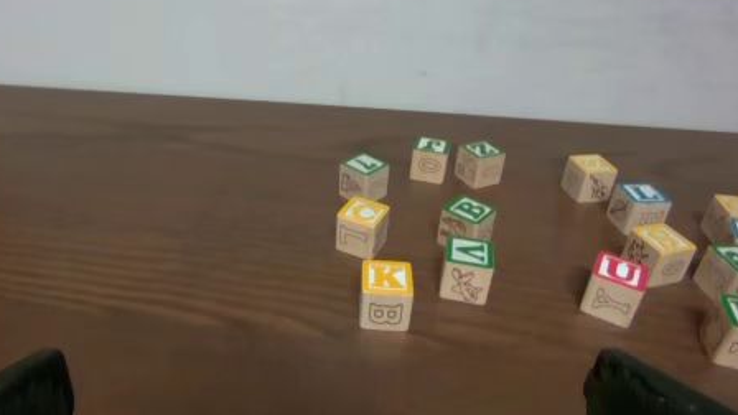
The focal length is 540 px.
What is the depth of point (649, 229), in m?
0.370
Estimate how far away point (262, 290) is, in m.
0.353
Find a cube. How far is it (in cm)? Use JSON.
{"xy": [659, 247], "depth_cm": 35.4}
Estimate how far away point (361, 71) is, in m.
0.600
